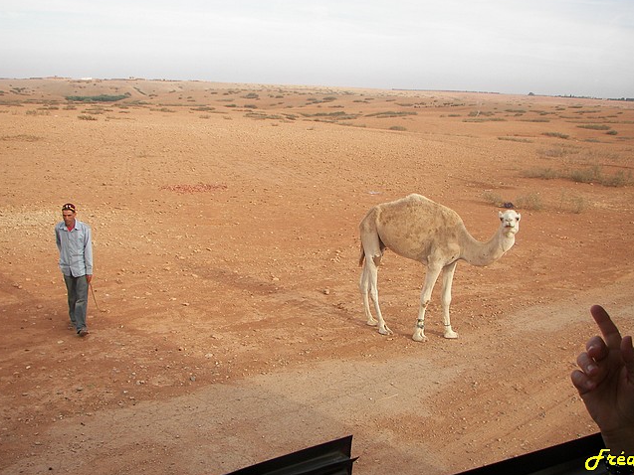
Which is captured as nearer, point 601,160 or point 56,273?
point 56,273

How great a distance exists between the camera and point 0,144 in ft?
75.7

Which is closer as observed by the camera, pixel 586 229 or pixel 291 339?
pixel 291 339

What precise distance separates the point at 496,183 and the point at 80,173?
13929mm

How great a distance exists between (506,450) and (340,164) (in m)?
18.4

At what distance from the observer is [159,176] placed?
63.3 feet

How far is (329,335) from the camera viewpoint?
8324 millimetres

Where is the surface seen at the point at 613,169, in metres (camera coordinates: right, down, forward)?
(12.48, -2.87, 25.73)

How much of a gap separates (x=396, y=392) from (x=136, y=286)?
5041 mm

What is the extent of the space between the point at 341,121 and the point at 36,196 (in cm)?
3195

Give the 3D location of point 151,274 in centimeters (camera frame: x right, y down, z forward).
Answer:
(-283, 64, 1055)

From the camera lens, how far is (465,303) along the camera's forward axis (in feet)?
31.9

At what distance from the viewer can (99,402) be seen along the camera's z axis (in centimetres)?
634

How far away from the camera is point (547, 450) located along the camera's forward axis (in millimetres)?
2137

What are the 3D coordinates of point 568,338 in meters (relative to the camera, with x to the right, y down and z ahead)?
(3.44, 1.38, 8.38)

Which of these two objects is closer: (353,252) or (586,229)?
(353,252)

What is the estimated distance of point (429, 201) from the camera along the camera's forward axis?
860 centimetres

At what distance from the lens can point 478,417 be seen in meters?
6.28

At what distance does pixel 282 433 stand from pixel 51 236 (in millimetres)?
8692

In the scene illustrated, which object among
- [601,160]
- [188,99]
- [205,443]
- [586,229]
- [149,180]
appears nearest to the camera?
[205,443]

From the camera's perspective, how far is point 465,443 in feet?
19.0

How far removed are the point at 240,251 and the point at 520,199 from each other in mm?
9082

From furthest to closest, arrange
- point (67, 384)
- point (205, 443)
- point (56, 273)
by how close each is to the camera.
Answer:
point (56, 273), point (67, 384), point (205, 443)
